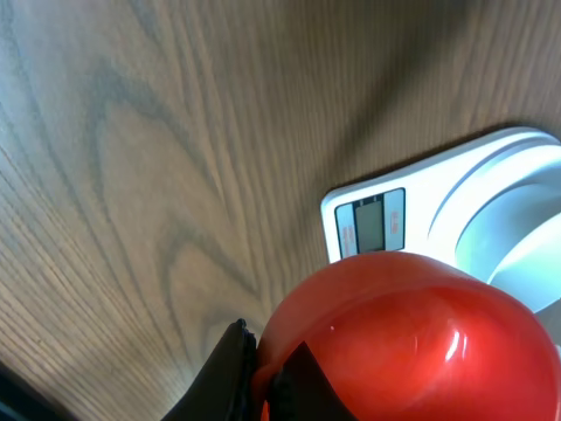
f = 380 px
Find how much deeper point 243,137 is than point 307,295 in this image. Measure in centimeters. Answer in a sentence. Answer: Depth difference is 14.8 centimeters.
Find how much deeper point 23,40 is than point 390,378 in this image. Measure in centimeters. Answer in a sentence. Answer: Depth difference is 6.2 centimeters.
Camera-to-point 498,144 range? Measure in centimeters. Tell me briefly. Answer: Around 29.6 centimeters.
